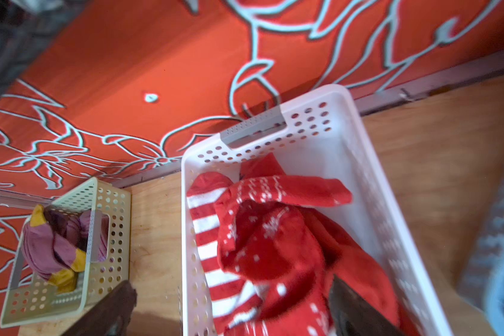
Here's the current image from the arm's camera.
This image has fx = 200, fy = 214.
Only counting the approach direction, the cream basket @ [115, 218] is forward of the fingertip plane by 253 millimeters.
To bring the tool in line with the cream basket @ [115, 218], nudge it left.
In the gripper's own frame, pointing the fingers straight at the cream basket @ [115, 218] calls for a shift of 230 millimeters left and 157 millimeters down.
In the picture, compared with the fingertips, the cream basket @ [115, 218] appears higher.
